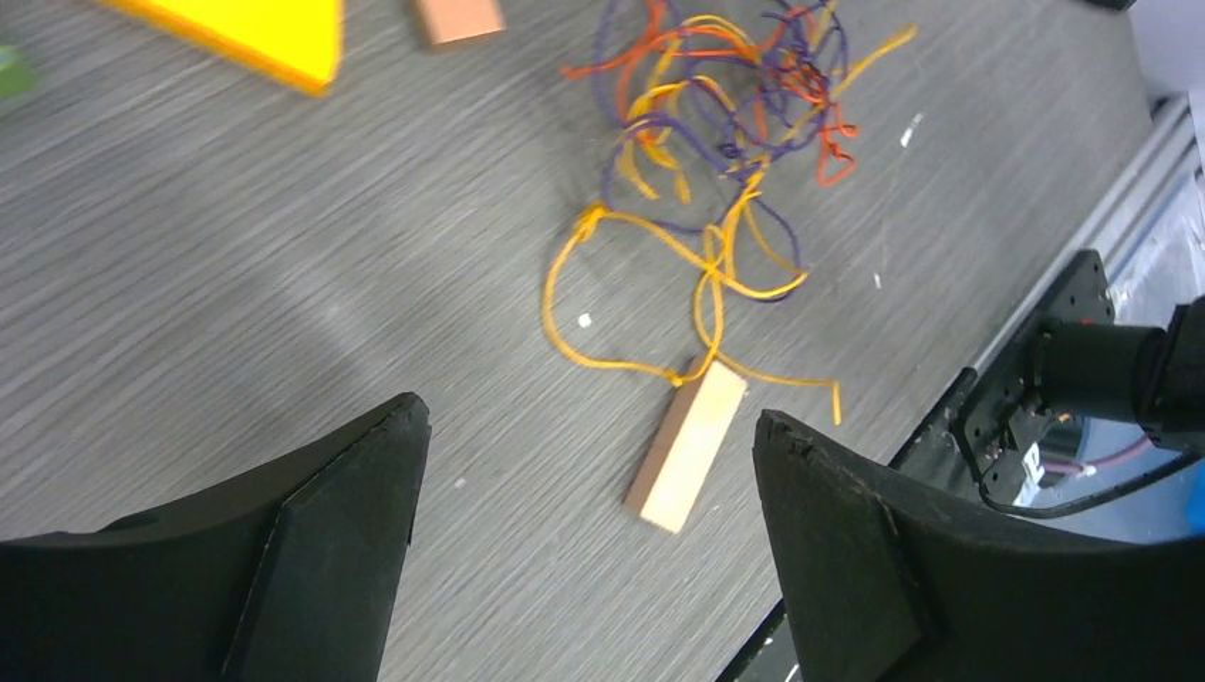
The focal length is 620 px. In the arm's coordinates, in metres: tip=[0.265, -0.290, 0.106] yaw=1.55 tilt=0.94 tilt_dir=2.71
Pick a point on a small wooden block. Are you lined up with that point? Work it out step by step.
Small wooden block: pixel (679, 458)
Going straight down, the gripper lands at: (471, 383)
Error right in the image ≈ 0.089 m
Error up in the image ≈ -0.035 m
Image right, in the arm's axes = (cos(yaw), sin(yaw)) = (cos(1.55), sin(1.55)) = (0.021, 1.000)
Image up, in the arm's axes = (-sin(yaw), cos(yaw)) = (-1.000, 0.021)
Move = error right × image right + error up × image up = 0.089 × (0.021, 1.000) + (-0.035) × (-1.000, 0.021) = (0.037, 0.088) m
Target = tip + move = (0.265, -0.290) + (0.037, 0.088) = (0.302, -0.202) m
Length of the move = √(0.037² + 0.088²) = 0.095 m
Lined up (within 0.02 m)? 0.095 ≥ 0.02, so no
